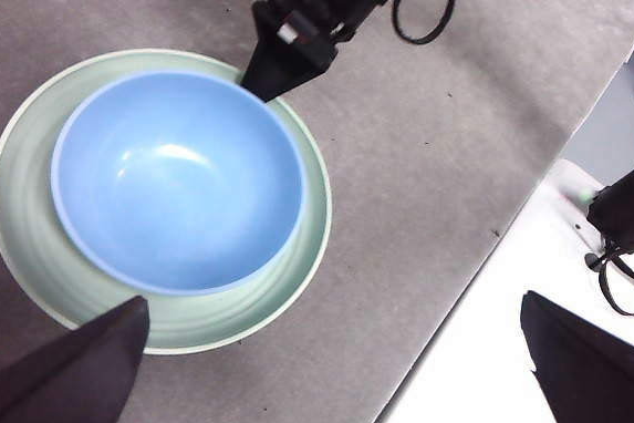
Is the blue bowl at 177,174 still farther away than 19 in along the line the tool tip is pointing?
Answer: no
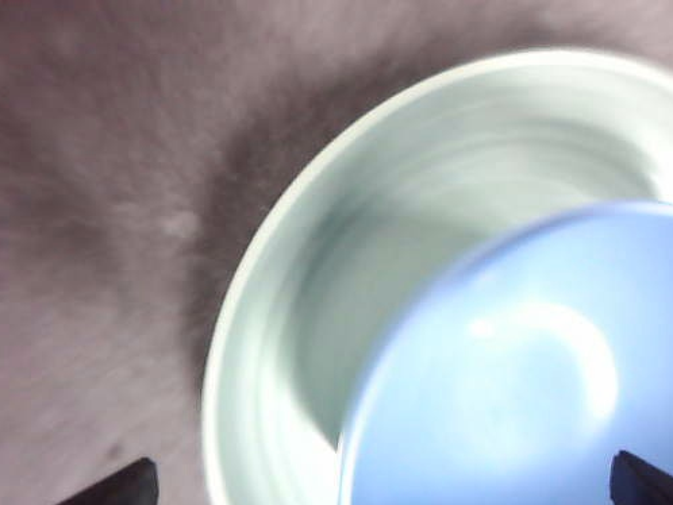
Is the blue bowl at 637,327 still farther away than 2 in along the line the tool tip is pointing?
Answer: yes
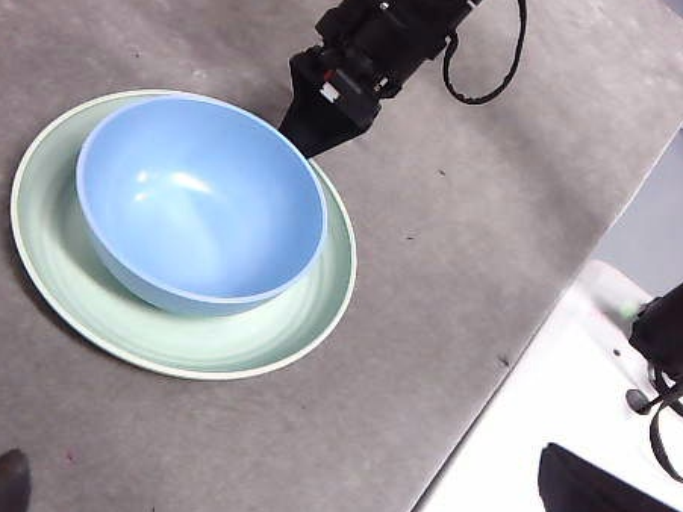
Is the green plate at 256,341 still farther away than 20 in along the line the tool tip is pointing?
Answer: no
